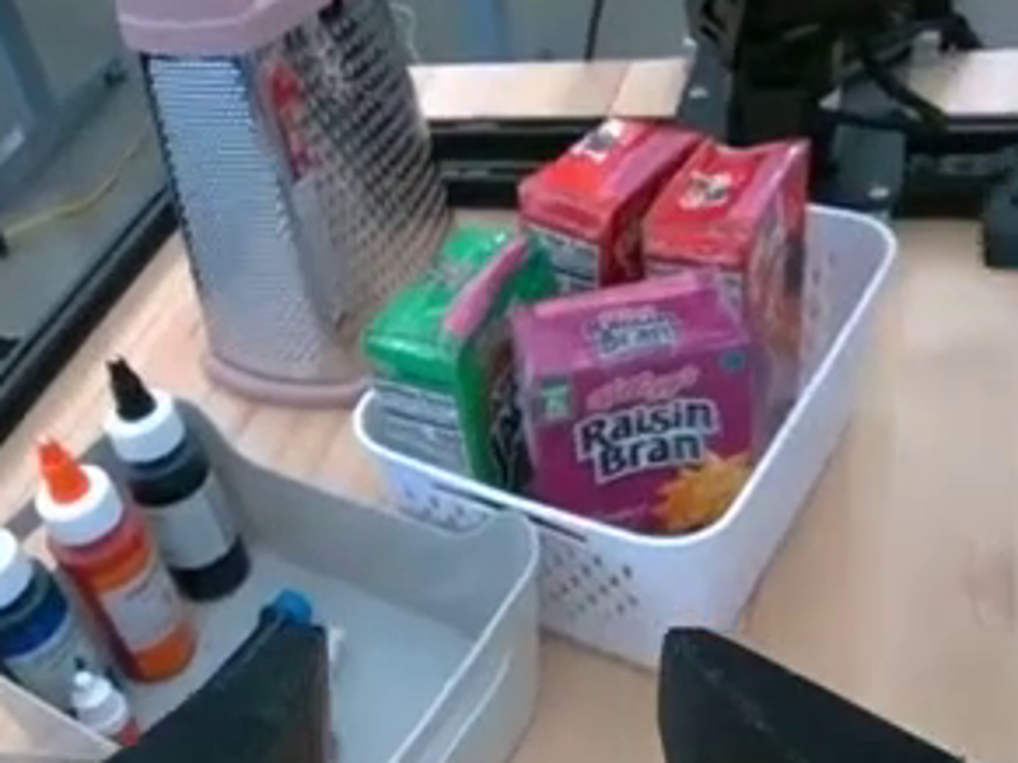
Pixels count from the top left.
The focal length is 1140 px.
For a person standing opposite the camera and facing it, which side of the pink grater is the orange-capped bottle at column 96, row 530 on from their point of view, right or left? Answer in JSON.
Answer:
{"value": "right"}
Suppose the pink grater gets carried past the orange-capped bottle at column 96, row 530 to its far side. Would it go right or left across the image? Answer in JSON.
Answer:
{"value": "left"}
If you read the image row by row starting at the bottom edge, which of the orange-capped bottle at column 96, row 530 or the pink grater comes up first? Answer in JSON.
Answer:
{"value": "the orange-capped bottle"}
